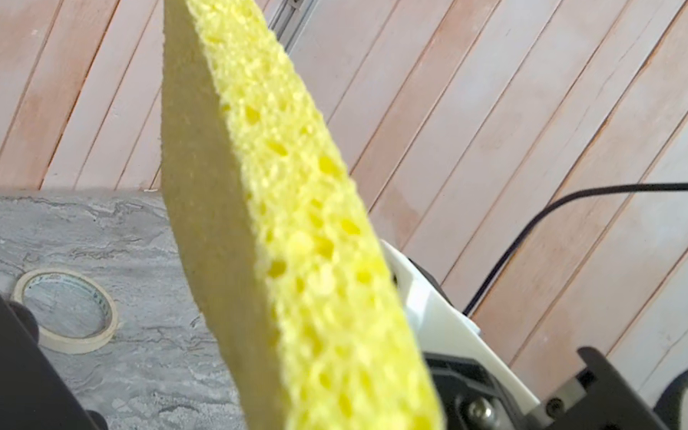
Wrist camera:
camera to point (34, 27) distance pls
Approx. 48.0 cm

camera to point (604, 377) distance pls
Approx. 14.6 cm

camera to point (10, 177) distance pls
Approx. 55.5 cm

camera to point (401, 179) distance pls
Approx. 72.3 cm

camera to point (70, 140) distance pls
Approx. 59.2 cm

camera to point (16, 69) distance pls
Approx. 48.9 cm

